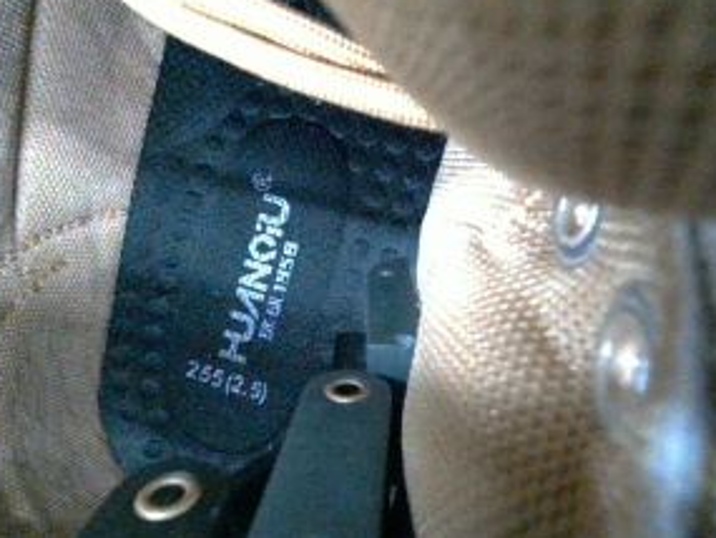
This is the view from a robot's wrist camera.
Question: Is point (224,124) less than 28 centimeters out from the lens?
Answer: Yep.

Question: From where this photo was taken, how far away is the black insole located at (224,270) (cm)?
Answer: 13.2

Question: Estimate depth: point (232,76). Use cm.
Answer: 12.7

